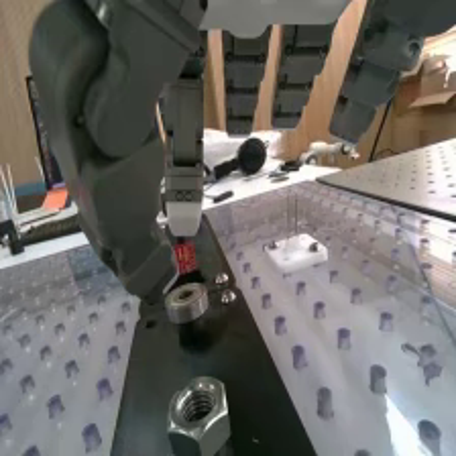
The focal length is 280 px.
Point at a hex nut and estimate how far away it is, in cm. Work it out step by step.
Position in the image: (208, 440)
Endpoints: (167, 416), (229, 416)
Size in the image = 229 - 167 = 62 px
Physical size ~ 1.9 cm
Depth = focal length * physical size / size in the image = 280 * 1.9 / 62 = 8.6 cm
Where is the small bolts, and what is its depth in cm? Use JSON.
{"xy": [229, 296], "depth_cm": 17.7}
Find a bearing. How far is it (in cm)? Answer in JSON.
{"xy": [188, 302], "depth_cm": 14.7}
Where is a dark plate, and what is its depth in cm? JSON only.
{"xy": [261, 412], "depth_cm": 10.3}
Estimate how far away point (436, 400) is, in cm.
10.2
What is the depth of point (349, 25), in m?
2.702
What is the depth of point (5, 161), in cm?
234.6
